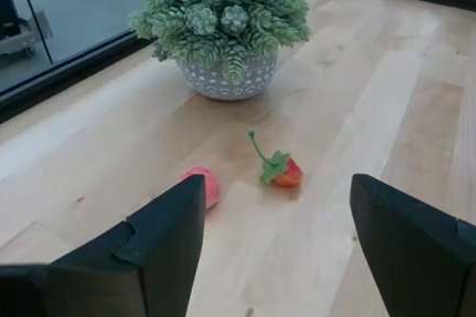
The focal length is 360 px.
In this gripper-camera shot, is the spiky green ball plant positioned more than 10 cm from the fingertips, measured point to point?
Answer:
Yes.
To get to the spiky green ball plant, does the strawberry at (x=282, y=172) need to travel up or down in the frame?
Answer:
Up.
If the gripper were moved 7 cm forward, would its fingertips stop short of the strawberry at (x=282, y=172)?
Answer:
Yes.
